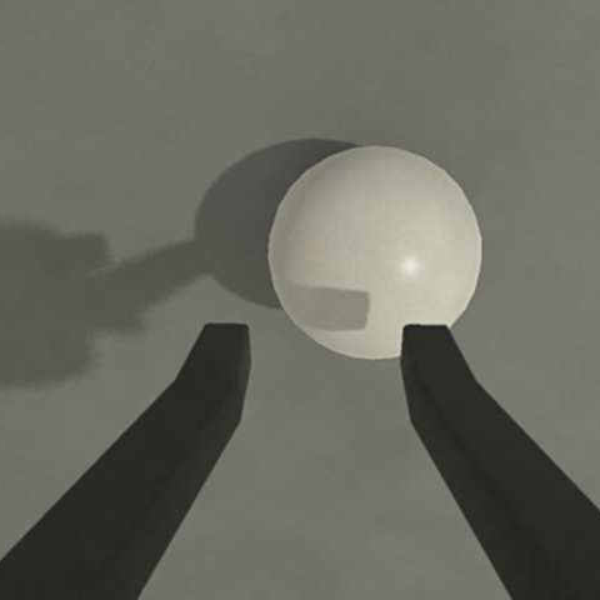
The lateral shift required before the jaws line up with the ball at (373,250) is 1.1 centimetres right.
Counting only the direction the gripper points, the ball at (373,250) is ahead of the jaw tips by 2.4 centimetres.
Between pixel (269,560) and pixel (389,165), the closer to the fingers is pixel (389,165).
